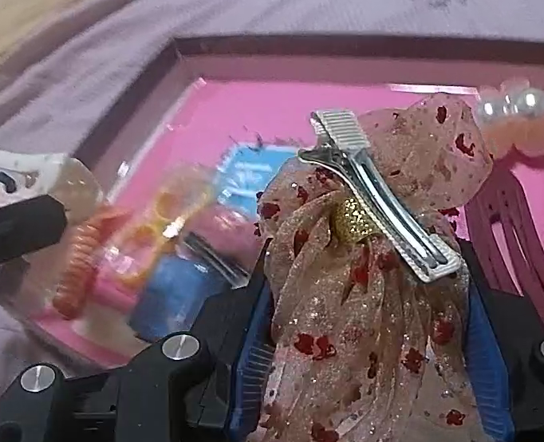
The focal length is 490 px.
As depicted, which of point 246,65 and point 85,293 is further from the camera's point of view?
point 246,65

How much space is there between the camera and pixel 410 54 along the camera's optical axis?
273mm

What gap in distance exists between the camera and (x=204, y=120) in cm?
33.2

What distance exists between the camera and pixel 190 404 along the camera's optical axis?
77 millimetres

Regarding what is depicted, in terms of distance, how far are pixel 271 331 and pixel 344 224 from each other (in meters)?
0.028

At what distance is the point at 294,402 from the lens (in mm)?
102

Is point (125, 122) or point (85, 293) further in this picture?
point (125, 122)

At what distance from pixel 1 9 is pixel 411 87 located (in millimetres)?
813

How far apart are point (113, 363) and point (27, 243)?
0.307 ft

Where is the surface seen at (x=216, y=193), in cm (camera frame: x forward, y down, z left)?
(27.5, -1.5, 3.1)

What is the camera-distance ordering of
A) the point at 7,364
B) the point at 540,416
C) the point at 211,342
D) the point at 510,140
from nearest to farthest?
the point at 540,416 → the point at 211,342 → the point at 510,140 → the point at 7,364

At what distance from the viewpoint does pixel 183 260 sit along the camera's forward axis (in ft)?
0.757

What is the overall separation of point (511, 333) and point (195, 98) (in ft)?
1.013

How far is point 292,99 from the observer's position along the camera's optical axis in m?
0.316

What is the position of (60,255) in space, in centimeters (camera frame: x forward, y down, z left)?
(26.7, 2.4, 12.4)

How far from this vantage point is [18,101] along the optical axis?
43.2 centimetres

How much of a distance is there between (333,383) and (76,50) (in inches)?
17.44

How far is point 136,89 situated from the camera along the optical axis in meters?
0.329

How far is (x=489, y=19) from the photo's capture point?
30.4cm

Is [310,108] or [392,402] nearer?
[392,402]

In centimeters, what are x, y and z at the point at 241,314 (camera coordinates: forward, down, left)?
(9.4, 1.8, 0.6)

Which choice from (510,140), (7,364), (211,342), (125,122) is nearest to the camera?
(211,342)

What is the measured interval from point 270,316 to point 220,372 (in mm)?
24
